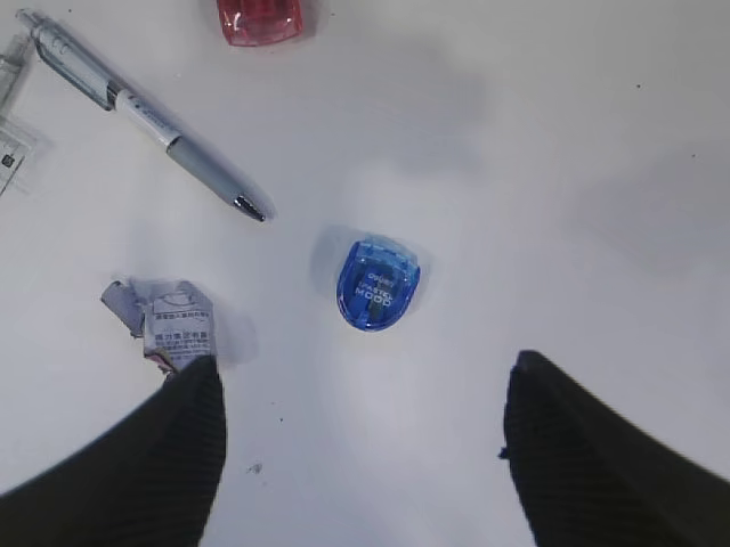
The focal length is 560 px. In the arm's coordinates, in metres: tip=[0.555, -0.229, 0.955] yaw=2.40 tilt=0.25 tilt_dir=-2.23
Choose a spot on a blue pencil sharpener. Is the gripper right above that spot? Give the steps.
Blue pencil sharpener: at (379, 286)
Where the gripper would land: (361, 248)
Offset right in the picture: about 0.008 m
Offset up in the picture: about -0.017 m
Picture right, in the arm's axes = (cos(yaw), sin(yaw)) = (cos(2.40), sin(2.40)) = (-0.737, 0.675)
Picture up, in the arm's axes = (-sin(yaw), cos(yaw)) = (-0.675, -0.737)
Move = offset right * picture right + offset up * picture up = 0.008 * (-0.737, 0.675) + (-0.017) * (-0.675, -0.737) = (0.006, 0.018) m
New position = tip + move = (0.555, -0.229) + (0.006, 0.018) = (0.561, -0.211) m
Distance to move = sqrt(0.006^2 + 0.018^2) = 0.019 m
Lined up (within 0.02 m)? 0.019 < 0.02, so yes
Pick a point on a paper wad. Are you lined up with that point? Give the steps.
Paper wad: at (172, 325)
Where the gripper would land: (361, 248)
Offset right in the picture: about -0.089 m
Offset up in the picture: about -0.034 m
Picture right, in the arm's axes = (cos(yaw), sin(yaw)) = (cos(2.40), sin(2.40)) = (-0.737, 0.675)
Picture up, in the arm's axes = (-sin(yaw), cos(yaw)) = (-0.675, -0.737)
Move = offset right * picture right + offset up * picture up = -0.089 * (-0.737, 0.675) + (-0.034) * (-0.675, -0.737) = (0.089, -0.035) m
New position = tip + move = (0.555, -0.229) + (0.089, -0.035) = (0.644, -0.264) m
Distance to move = sqrt(0.089^2 + (-0.035)^2) = 0.096 m
Lined up (within 0.02 m)? 0.096 >= 0.02, so no
